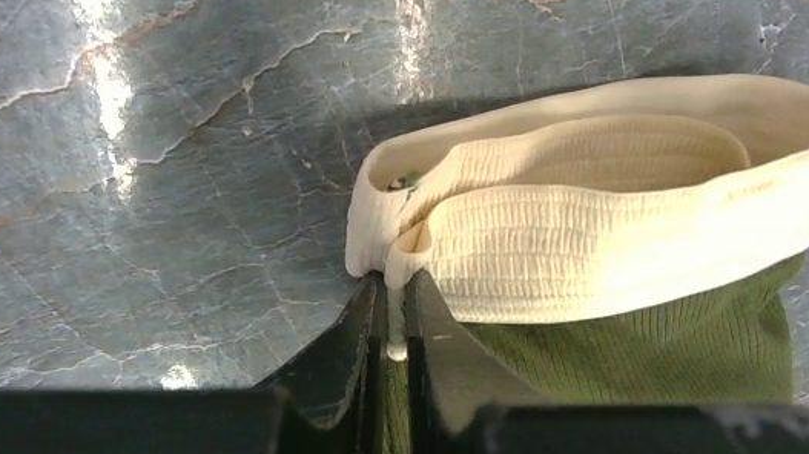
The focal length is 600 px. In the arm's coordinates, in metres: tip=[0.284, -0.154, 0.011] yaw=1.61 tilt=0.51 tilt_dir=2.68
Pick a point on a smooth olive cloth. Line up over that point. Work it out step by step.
Smooth olive cloth: at (713, 345)
Going straight down, the gripper lands at: (391, 276)
Error right in the picture ≈ 0.090 m
Error up in the picture ≈ -0.028 m
Picture right, in the arm's axes = (cos(yaw), sin(yaw)) = (cos(1.61), sin(1.61)) = (-0.039, 0.999)
Picture up, in the arm's axes = (-sin(yaw), cos(yaw)) = (-0.999, -0.039)
Move = error right · picture right + error up · picture up = 0.090 · (-0.039, 0.999) + (-0.028) · (-0.999, -0.039) = (0.024, 0.091) m
Target = tip + move = (0.284, -0.154) + (0.024, 0.091) = (0.308, -0.063) m
Length of the move = √(0.024² + 0.091²) = 0.094 m
Lined up before the move (within 0.02 m)? 0.094 ≥ 0.02, so no
